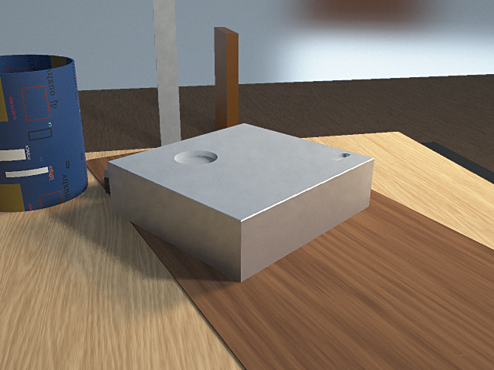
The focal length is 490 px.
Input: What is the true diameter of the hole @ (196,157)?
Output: 3.9 centimetres.
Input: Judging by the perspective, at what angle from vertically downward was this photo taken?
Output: 67°.
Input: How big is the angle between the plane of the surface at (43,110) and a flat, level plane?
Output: 90°.
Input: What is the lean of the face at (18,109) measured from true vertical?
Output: 1°.
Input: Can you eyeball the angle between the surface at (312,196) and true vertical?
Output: 0°.
